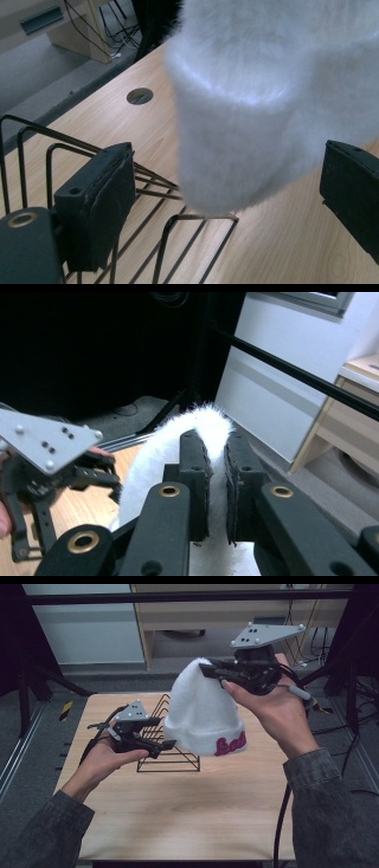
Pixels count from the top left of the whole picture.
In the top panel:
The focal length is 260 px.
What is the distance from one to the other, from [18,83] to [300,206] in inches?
69.48

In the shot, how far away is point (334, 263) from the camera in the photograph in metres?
0.270

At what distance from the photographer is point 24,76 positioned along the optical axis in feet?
5.321

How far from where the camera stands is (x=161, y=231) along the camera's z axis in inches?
12.22

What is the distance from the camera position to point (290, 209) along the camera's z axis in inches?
12.40

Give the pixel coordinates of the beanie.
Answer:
[281,89]

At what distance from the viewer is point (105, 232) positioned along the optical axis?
77 mm

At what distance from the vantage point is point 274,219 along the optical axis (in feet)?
1.009

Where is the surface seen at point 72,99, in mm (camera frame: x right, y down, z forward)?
(-658, -238, 1484)

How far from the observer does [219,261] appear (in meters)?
0.281

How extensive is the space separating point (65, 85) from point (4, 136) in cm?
43.4

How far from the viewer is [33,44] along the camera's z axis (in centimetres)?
188.5

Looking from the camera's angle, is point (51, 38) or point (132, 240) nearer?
point (132, 240)

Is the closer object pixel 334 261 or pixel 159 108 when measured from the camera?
pixel 334 261

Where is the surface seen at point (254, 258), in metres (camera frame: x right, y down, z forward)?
(0.073, 0.129, 0.280)

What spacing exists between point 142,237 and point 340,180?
266 mm

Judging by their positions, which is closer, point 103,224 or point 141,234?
point 103,224

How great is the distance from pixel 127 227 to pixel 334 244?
0.243m
